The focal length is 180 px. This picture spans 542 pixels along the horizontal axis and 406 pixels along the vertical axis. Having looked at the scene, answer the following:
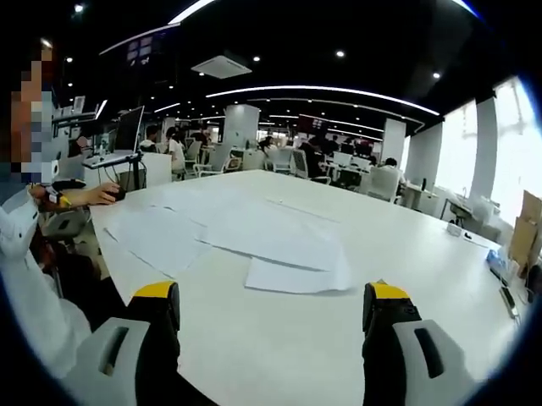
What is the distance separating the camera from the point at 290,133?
481.8 centimetres

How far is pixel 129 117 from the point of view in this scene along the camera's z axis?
65.4 centimetres

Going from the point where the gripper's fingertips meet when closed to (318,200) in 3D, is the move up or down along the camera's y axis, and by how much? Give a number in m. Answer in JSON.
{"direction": "up", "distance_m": 0.075}

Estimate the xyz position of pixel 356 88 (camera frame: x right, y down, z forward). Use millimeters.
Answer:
(2007, -2742, 3153)

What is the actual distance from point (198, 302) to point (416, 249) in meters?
0.59

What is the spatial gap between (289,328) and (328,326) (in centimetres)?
5.6

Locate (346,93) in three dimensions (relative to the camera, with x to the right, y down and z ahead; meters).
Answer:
(2.124, -3.148, 3.959)

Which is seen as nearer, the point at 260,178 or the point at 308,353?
the point at 308,353

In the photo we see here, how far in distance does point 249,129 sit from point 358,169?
3501 millimetres

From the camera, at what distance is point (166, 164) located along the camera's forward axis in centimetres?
208.7

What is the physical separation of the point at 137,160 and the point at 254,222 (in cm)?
78.0

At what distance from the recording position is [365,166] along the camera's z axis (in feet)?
10.44

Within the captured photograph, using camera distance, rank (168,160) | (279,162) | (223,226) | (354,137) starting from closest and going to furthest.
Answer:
(223,226) < (168,160) < (279,162) < (354,137)

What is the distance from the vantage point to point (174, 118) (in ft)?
15.53

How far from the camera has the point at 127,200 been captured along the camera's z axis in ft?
1.66

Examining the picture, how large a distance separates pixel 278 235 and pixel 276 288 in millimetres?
177

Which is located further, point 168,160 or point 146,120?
point 146,120

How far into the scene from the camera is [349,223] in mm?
551

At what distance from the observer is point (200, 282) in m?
0.25

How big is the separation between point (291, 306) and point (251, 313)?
0.06 meters

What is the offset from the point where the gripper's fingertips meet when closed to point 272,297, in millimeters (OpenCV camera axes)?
(-9, 85, 120)

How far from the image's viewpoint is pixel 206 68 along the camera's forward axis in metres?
2.58

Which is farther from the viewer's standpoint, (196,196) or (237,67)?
(237,67)

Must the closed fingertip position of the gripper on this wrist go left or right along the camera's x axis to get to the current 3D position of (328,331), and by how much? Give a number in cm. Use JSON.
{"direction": "right", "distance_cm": 6.6}

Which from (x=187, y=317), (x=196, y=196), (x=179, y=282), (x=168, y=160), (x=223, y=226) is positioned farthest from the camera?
(x=168, y=160)

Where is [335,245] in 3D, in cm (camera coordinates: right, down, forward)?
(15.9, 10.0, 41.2)

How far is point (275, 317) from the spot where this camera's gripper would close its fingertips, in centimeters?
13.0
